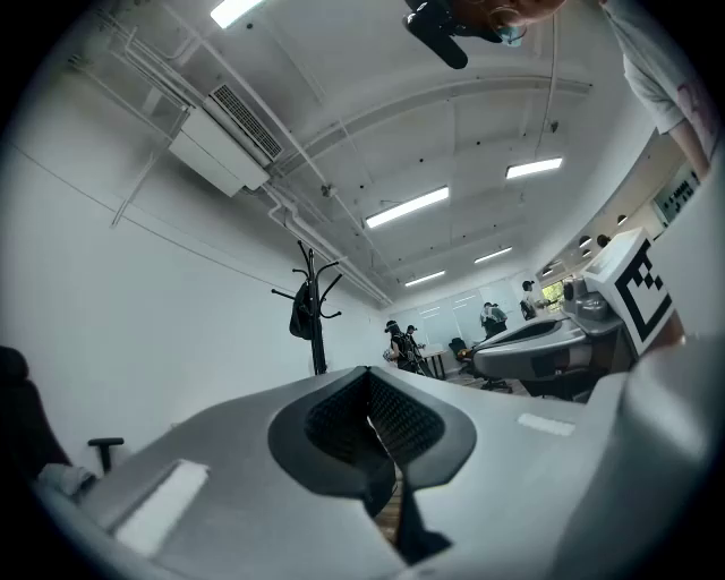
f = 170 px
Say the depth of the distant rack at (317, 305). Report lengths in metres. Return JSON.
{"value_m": 0.78}
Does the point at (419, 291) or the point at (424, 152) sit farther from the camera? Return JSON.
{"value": "point at (419, 291)"}
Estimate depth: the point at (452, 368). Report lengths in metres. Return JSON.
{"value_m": 4.12}
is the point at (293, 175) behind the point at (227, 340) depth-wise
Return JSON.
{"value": true}
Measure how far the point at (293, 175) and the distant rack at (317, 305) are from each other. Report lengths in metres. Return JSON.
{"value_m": 1.98}
